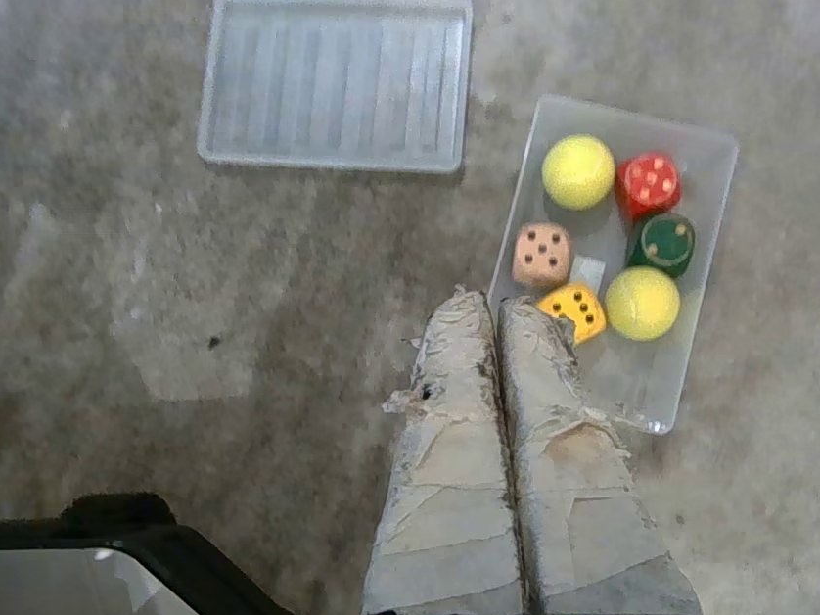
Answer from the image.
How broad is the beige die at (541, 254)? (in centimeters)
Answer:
6 cm
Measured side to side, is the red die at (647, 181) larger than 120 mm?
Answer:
No
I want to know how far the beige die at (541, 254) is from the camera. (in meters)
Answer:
0.57 m
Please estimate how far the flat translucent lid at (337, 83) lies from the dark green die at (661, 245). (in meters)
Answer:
0.37 m
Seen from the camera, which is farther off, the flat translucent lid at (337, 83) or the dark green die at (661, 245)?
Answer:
The flat translucent lid
